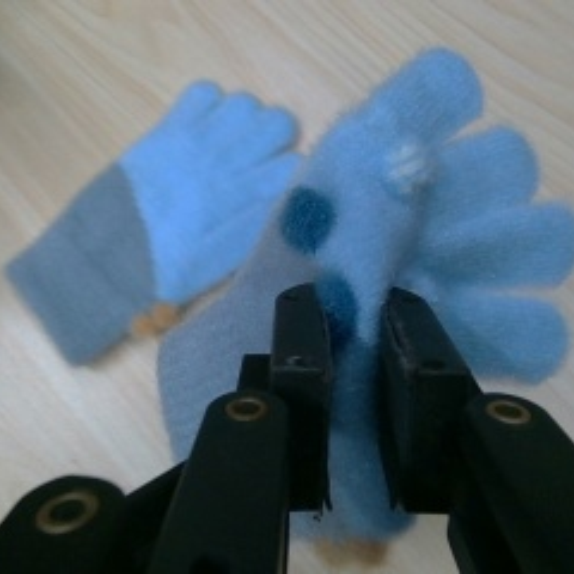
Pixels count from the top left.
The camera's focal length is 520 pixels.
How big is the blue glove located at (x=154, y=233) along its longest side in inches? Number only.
5.3
